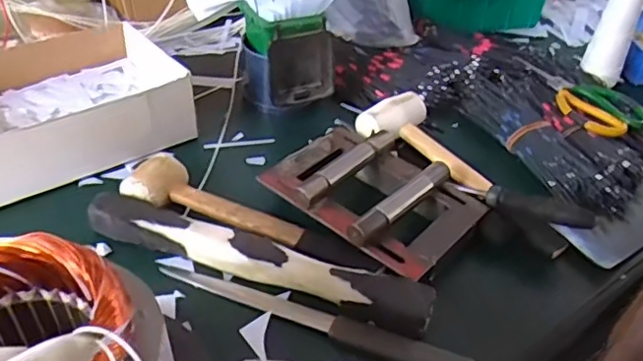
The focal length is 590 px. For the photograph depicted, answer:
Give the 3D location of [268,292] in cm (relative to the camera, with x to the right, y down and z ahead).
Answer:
(-4.6, 9.7, 51.4)

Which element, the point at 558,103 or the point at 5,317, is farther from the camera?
the point at 558,103

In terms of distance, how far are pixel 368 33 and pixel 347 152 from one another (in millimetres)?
273

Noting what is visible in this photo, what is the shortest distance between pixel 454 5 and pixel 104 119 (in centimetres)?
56.2

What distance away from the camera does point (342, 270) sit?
50.5 cm

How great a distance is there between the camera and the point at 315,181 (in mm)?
560

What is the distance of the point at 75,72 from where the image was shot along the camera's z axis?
29.17 inches

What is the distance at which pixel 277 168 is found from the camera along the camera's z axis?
0.612m

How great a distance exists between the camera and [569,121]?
699 millimetres

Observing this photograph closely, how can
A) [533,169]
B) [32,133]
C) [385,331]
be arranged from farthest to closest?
[533,169] > [32,133] > [385,331]

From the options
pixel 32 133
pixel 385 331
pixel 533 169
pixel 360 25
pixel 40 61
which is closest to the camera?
pixel 385 331

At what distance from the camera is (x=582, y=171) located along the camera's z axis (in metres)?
0.627

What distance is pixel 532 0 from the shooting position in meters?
0.967

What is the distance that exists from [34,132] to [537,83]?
23.52 inches

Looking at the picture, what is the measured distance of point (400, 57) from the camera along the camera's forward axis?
2.615ft

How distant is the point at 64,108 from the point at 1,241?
1.195 feet

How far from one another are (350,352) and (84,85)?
0.458m

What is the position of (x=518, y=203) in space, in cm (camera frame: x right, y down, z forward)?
(19.2, 2.2, 57.1)

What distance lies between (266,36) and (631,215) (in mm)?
455

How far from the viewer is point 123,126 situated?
62.6 centimetres

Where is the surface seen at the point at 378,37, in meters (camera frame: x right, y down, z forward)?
(0.079, -0.197, 0.824)

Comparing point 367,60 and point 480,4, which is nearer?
point 367,60

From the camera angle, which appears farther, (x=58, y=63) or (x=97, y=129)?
(x=58, y=63)
